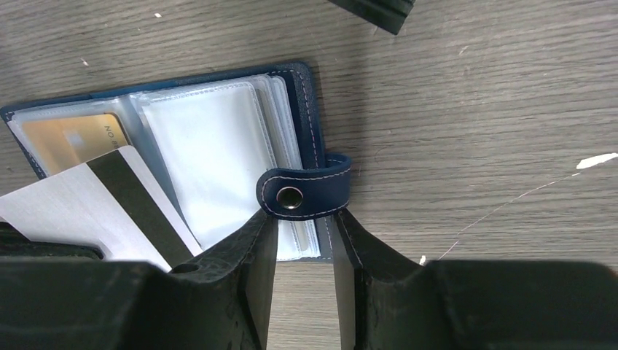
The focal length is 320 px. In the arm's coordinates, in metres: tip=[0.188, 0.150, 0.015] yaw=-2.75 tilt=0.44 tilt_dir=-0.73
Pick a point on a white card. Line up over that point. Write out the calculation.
White card: pixel (65, 207)
Where the gripper would land: (304, 211)
Gap right in the image ≈ -0.095 m
Gap up in the image ≈ 0.012 m
Image right, in the arm's axes = (cos(yaw), sin(yaw)) = (cos(-2.75), sin(-2.75)) = (-0.924, -0.382)
Image up, in the arm's axes = (-sin(yaw), cos(yaw)) = (0.382, -0.924)
Move = gap right × image right + gap up × image up = -0.095 × (-0.924, -0.382) + 0.012 × (0.382, -0.924) = (0.092, 0.025) m
Goal = tip + move = (0.188, 0.150) + (0.092, 0.025) = (0.280, 0.175) m
Distance to move = √(0.092² + 0.025²) = 0.095 m
Lined up before moving (within 0.02 m)? 0.095 ≥ 0.02, so no
